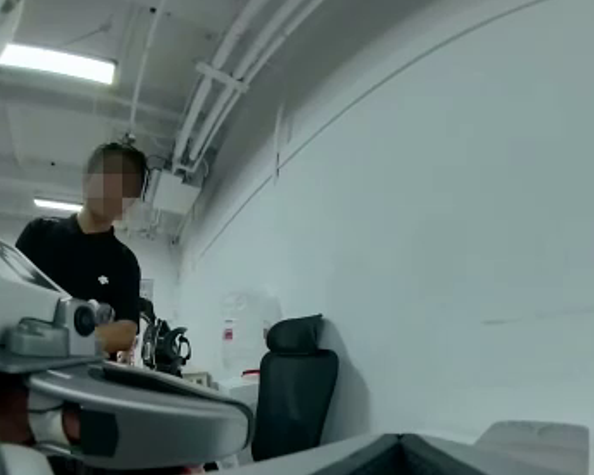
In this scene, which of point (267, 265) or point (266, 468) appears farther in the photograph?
point (267, 265)

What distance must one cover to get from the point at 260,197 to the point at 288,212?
513mm

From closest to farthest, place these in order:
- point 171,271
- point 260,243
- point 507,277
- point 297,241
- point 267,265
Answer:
point 507,277 < point 297,241 < point 267,265 < point 260,243 < point 171,271

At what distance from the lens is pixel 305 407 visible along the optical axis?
2.807ft

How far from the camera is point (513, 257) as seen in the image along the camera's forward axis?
475 millimetres

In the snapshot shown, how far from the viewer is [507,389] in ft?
1.297

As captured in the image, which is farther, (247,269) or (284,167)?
(247,269)

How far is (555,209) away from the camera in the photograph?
411mm

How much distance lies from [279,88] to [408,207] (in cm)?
196.6

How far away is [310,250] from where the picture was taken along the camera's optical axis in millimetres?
1256

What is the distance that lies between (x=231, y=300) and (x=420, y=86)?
4.289 feet

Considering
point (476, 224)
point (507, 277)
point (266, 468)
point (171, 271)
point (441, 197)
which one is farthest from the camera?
point (171, 271)

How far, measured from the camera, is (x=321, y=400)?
0.817m

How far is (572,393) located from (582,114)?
0.695m

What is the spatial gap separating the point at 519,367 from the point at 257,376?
1.205 m

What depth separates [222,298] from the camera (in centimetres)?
145.7

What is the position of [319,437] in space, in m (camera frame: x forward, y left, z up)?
(0.765, -0.029, -0.701)

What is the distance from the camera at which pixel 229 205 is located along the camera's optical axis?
105.78 inches

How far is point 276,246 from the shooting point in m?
1.593

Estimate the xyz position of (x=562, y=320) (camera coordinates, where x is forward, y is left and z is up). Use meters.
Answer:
(0.336, -0.548, -0.152)

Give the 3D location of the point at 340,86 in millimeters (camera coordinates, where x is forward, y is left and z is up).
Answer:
(1449, -189, 859)

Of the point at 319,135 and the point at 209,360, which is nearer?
the point at 319,135

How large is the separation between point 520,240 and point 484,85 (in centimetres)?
54.0
